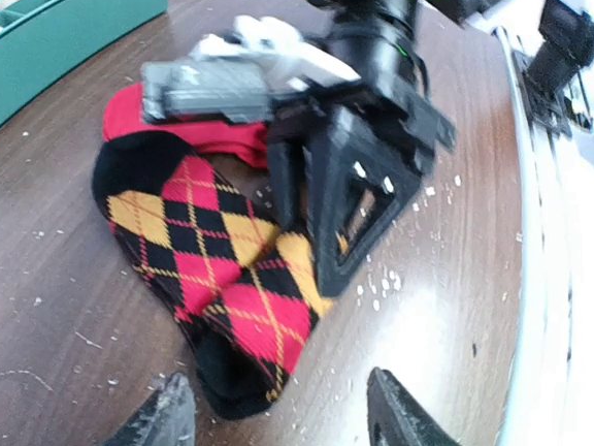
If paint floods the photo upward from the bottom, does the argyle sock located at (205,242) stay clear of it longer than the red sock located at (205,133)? No.
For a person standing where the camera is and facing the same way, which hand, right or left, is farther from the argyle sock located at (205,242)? Right.
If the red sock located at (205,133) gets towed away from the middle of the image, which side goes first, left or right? Left.
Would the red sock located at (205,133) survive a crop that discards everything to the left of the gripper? No.
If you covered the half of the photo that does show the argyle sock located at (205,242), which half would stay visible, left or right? Right.
